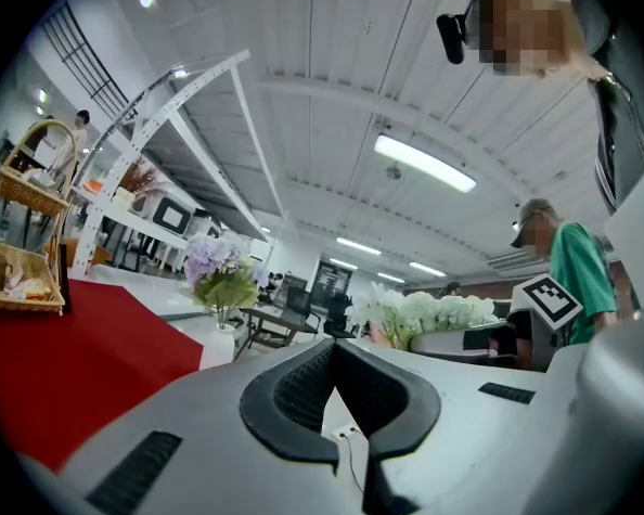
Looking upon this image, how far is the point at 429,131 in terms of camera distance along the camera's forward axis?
1.14 meters

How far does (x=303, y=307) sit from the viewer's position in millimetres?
2726

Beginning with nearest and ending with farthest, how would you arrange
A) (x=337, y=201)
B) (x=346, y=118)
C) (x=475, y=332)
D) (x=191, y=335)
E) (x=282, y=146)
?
(x=475, y=332) → (x=191, y=335) → (x=346, y=118) → (x=282, y=146) → (x=337, y=201)

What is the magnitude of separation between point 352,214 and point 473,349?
3618mm

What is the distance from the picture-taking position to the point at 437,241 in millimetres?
2995

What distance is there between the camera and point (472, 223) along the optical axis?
2286 mm

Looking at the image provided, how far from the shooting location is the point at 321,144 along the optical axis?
2064 millimetres

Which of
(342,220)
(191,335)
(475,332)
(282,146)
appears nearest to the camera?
(475,332)

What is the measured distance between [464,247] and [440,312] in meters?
4.17

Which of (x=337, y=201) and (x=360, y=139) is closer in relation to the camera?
(x=360, y=139)

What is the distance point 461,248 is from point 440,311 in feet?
13.44

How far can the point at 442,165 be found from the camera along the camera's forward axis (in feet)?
4.21

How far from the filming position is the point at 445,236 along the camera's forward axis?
2.98 metres

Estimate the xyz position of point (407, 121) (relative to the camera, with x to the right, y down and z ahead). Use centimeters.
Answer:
(77.8, -127.7, 116.8)

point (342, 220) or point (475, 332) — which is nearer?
point (475, 332)

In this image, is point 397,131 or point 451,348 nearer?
point 451,348

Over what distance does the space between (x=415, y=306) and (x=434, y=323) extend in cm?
3.1

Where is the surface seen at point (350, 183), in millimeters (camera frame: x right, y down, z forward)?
(488, -1280, 2679)

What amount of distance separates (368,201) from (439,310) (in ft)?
10.32

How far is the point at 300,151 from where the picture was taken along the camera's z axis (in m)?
2.30

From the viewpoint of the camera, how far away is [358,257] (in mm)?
5049

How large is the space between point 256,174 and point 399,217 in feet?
8.84

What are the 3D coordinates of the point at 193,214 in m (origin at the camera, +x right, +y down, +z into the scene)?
(-0.809, -0.273, 0.879)
